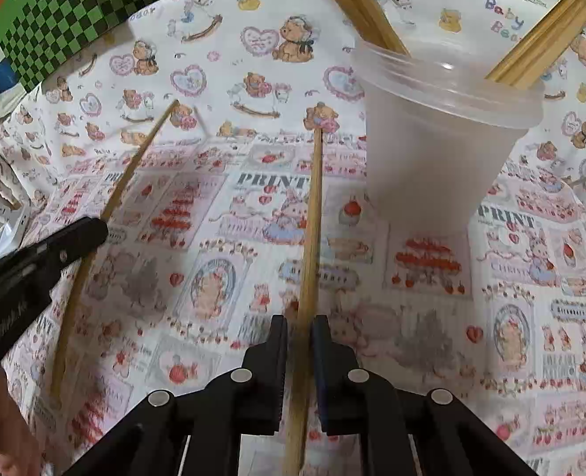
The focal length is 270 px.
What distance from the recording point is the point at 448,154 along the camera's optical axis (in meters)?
0.096

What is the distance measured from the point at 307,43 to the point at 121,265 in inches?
8.20

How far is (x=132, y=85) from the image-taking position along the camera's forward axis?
0.195 m

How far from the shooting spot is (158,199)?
20.5 cm

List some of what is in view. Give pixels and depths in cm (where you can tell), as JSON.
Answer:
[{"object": "frosted plastic cup", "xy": [437, 146], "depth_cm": 9.6}, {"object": "green-and-black checkered box", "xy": [57, 13]}]

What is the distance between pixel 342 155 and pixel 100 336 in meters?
0.222

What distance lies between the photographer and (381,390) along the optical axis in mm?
67

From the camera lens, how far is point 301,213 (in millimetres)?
173

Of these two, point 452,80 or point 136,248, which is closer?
point 452,80

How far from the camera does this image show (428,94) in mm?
76

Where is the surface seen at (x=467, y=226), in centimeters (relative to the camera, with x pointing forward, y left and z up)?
(14.9, -11.3, 0.9)

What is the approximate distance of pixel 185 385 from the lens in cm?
12.0

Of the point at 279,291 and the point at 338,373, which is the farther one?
the point at 279,291

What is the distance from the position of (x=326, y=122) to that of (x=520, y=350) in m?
0.217

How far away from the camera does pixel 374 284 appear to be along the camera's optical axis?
0.139 metres

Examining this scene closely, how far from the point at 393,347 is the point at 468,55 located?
0.604 ft

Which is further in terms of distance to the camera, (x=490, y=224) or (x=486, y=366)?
(x=490, y=224)

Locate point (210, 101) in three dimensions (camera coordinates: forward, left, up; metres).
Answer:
(0.210, 0.073, 0.121)
